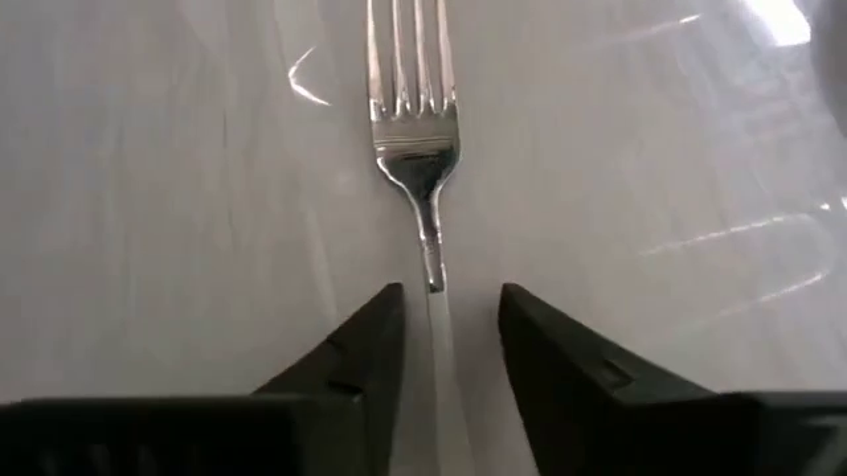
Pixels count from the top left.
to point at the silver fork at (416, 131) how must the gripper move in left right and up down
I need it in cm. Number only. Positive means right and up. -1.2, 4.1
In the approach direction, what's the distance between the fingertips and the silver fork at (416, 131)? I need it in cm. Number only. 2.8
